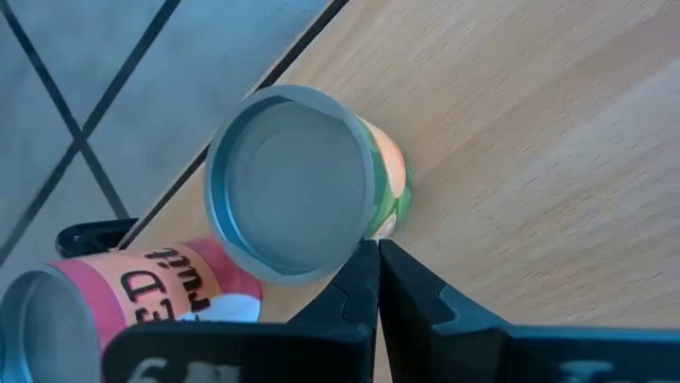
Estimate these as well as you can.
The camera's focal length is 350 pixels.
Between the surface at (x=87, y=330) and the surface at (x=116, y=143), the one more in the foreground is the surface at (x=87, y=330).
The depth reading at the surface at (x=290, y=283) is 11.0 cm.
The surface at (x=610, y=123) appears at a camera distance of 12.3 cm.
